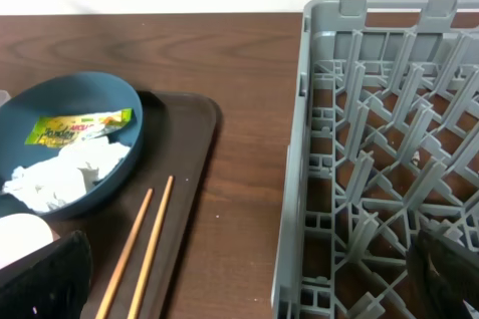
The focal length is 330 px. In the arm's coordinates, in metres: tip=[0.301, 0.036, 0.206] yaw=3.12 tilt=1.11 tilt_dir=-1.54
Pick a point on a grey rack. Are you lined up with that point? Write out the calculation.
Grey rack: pixel (407, 84)
Going straight down, the gripper lands: below the picture
Offset right in the picture ≈ 0.147 m
Offset up in the picture ≈ 0.218 m
Picture right, in the arm's axes = (cos(yaw), sin(yaw)) = (cos(3.12), sin(3.12)) = (-1.000, 0.022)
Picture up, in the arm's axes = (-sin(yaw), cos(yaw)) = (-0.022, -1.000)
Move = offset right · picture right + offset up · picture up = 0.147 · (-1.000, 0.022) + 0.218 · (-0.022, -1.000) = (-0.152, -0.215) m
Target = tip + move = (0.301, 0.036) + (-0.152, -0.215) = (0.149, -0.179) m
Distance to move = √((-0.152)² + (-0.215)²) = 0.263 m
Lined up (within 0.02 m)? 0.263 ≥ 0.02, so no
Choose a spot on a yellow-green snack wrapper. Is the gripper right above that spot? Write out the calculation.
Yellow-green snack wrapper: pixel (59, 130)
Going straight down, the gripper lands: below the picture
Offset right in the picture ≈ -0.250 m
Offset up in the picture ≈ 0.225 m
Picture right, in the arm's axes = (cos(yaw), sin(yaw)) = (cos(3.12), sin(3.12)) = (-1.000, 0.022)
Picture up, in the arm's axes = (-sin(yaw), cos(yaw)) = (-0.022, -1.000)
Move = offset right · picture right + offset up · picture up = -0.250 · (-1.000, 0.022) + 0.225 · (-0.022, -1.000) = (0.245, -0.231) m
Target = tip + move = (0.301, 0.036) + (0.245, -0.231) = (0.546, -0.195) m
Distance to move = √(0.245² + (-0.231)²) = 0.337 m
Lined up (within 0.02 m)? 0.337 ≥ 0.02, so no
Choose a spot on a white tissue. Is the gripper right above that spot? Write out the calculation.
White tissue: pixel (48, 185)
Going straight down, the gripper lands: below the picture
Offset right in the picture ≈ -0.233 m
Offset up in the picture ≈ 0.147 m
Picture right, in the arm's axes = (cos(yaw), sin(yaw)) = (cos(3.12), sin(3.12)) = (-1.000, 0.022)
Picture up, in the arm's axes = (-sin(yaw), cos(yaw)) = (-0.022, -1.000)
Move = offset right · picture right + offset up · picture up = -0.233 · (-1.000, 0.022) + 0.147 · (-0.022, -1.000) = (0.230, -0.152) m
Target = tip + move = (0.301, 0.036) + (0.230, -0.152) = (0.531, -0.116) m
Distance to move = √(0.230² + (-0.152)²) = 0.276 m
Lined up (within 0.02 m)? 0.276 ≥ 0.02, so no
